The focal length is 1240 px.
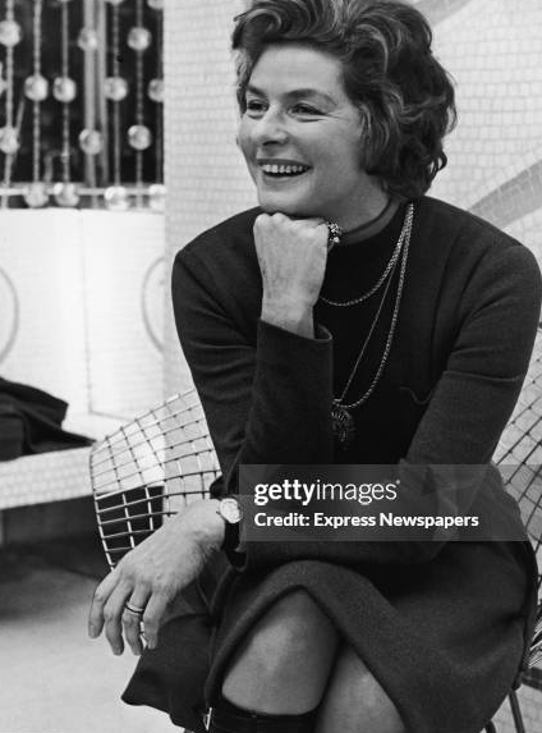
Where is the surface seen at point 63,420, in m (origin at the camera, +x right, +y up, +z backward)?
(-0.65, -0.17, -3.90)

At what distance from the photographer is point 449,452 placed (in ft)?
5.75

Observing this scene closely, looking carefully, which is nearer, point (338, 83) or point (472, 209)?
point (338, 83)

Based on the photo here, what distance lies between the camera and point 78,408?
173 inches

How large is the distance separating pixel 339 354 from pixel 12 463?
6.29 ft

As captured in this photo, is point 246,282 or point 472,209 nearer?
point 246,282

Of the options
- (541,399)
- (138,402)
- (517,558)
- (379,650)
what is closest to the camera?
(379,650)

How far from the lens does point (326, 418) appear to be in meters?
1.79

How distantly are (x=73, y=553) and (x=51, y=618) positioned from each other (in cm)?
73

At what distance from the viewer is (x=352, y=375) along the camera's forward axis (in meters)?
1.93

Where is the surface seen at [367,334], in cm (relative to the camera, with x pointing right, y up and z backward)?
(15, 5, -192)

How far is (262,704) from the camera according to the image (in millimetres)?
1623

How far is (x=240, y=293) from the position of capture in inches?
77.5

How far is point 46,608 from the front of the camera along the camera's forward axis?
3.71 m

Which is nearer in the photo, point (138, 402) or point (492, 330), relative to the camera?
point (492, 330)

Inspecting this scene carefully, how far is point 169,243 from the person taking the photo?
322 centimetres

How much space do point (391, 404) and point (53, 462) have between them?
1.99 meters

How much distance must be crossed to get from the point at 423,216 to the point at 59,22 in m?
3.26

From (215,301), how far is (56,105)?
3.14 m

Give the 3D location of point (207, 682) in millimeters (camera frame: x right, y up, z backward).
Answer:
(-85, -424, -1667)

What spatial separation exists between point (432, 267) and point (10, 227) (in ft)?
8.49

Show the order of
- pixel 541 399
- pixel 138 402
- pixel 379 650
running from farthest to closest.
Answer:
1. pixel 138 402
2. pixel 541 399
3. pixel 379 650

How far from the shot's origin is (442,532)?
176cm
